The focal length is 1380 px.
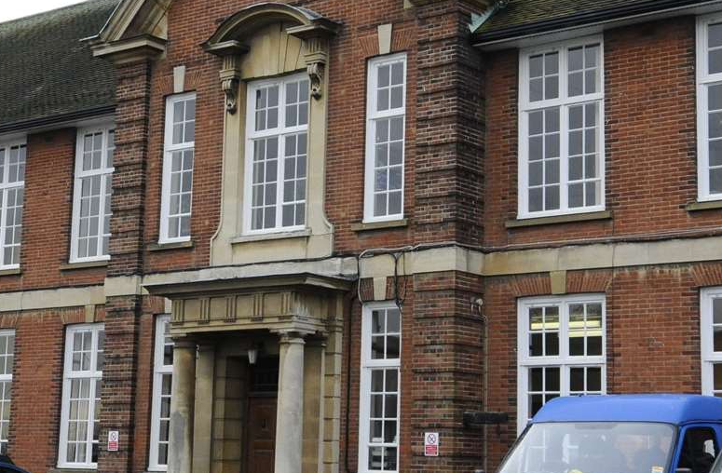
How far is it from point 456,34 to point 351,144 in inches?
90.0

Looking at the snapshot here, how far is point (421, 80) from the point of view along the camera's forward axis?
19145 millimetres

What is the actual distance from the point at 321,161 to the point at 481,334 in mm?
3563

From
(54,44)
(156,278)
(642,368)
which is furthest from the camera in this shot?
(54,44)

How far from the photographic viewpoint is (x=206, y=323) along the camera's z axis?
789 inches

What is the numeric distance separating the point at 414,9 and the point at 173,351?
6212 mm

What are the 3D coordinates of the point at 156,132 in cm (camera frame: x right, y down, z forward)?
(-331, -169, 2250)

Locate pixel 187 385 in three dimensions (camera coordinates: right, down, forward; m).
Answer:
(-2.56, 2.21, 20.52)

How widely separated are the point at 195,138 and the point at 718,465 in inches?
505

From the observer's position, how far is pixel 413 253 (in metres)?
18.8

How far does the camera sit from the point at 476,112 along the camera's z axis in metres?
19.1

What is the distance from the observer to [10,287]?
82.1ft

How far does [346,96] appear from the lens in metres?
20.1

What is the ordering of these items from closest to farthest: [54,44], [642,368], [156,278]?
[642,368] → [156,278] → [54,44]

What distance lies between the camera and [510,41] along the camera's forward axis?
62.3ft

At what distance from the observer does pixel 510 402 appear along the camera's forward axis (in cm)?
1843

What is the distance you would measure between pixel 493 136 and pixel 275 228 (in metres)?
3.71

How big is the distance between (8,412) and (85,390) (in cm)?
182

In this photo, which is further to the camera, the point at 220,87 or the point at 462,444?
the point at 220,87

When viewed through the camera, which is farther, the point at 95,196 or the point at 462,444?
the point at 95,196

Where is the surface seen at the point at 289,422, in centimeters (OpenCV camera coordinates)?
(-99, 256, 1911)

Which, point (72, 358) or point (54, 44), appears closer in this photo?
point (72, 358)

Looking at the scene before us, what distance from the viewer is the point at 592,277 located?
17.8 metres
